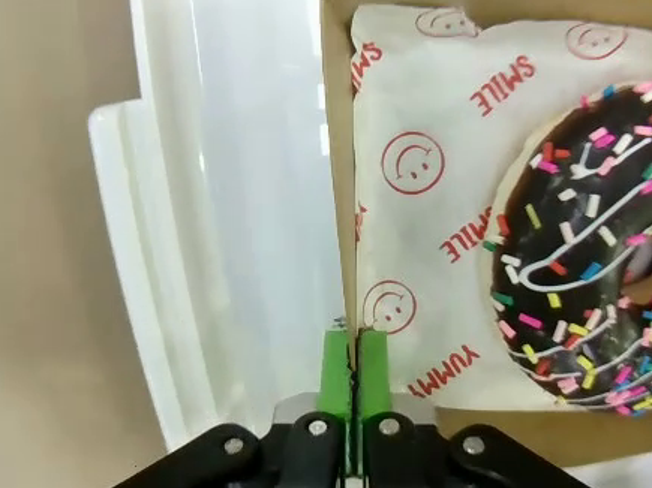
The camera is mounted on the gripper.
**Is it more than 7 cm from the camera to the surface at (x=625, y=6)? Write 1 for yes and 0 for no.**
1

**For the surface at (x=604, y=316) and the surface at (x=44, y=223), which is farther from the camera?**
Farther: the surface at (x=44, y=223)

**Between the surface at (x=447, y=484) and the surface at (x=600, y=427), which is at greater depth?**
I think the surface at (x=600, y=427).

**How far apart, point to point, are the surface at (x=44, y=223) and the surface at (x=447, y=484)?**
approx 16.0 cm

